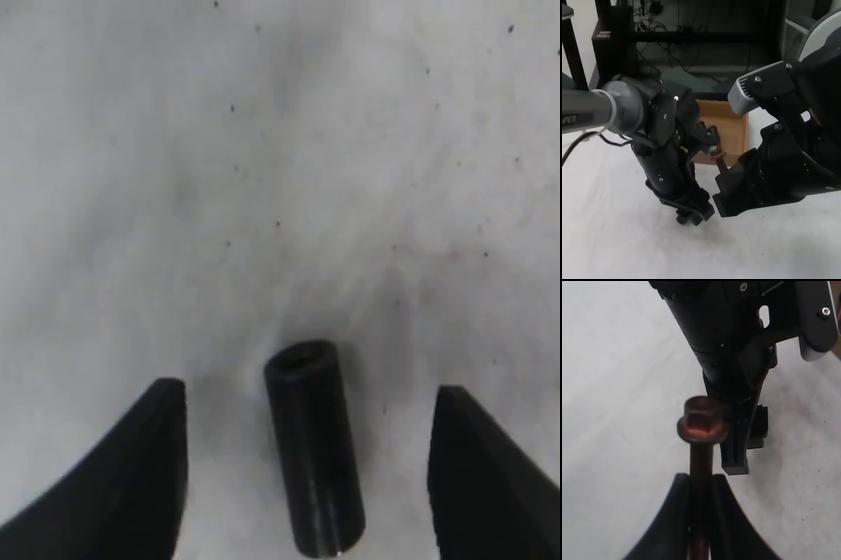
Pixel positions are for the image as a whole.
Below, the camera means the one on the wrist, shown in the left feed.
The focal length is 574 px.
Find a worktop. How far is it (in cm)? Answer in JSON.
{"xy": [281, 140], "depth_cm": 15.6}
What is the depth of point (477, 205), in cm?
16.1
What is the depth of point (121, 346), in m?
0.159
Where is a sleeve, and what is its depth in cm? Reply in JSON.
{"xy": [314, 450], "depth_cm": 14.6}
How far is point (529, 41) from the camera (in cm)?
15.6
